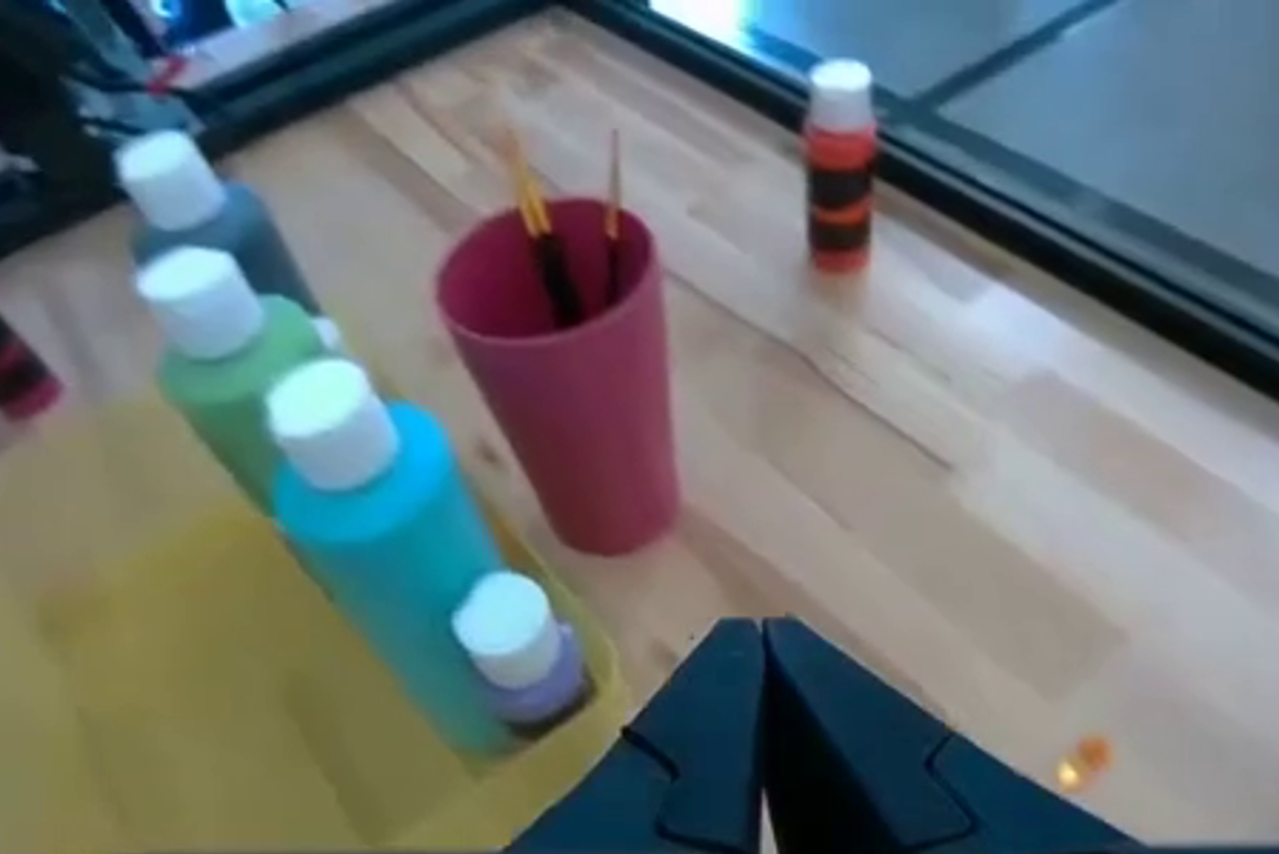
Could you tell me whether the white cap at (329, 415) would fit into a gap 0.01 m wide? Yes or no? no
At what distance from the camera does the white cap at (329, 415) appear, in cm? 22.3 cm
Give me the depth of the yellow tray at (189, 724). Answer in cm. 36.5 cm
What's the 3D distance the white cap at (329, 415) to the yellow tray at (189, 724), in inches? 8.3 in
